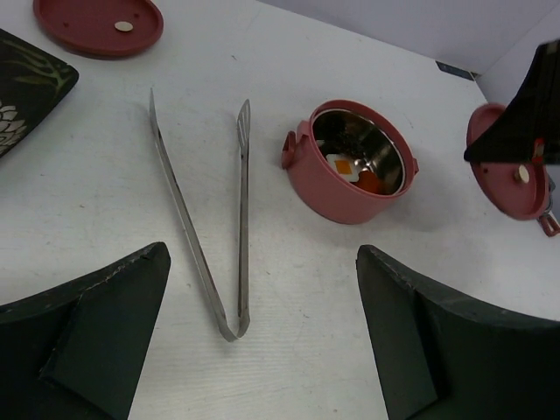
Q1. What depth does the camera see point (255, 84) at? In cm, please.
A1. Close to 49.0cm.

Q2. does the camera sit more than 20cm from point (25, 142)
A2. Yes.

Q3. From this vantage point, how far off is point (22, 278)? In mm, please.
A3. It's roughly 271mm from the lens.

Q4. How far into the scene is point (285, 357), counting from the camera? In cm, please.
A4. Roughly 31.8cm from the viewpoint.

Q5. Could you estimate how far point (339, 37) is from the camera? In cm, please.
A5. Somewhere near 64.4cm.

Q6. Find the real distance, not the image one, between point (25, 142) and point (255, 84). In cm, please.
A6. Straight line: 29.3cm.

